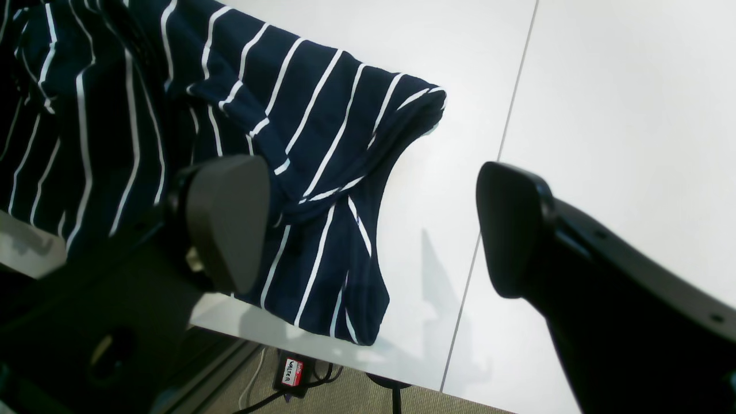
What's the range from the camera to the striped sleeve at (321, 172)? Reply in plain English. Approximately 212 mm.
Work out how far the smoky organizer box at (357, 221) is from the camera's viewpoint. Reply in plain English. I can't find the smoky organizer box in this picture.
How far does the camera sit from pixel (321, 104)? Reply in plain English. 214 mm or so.
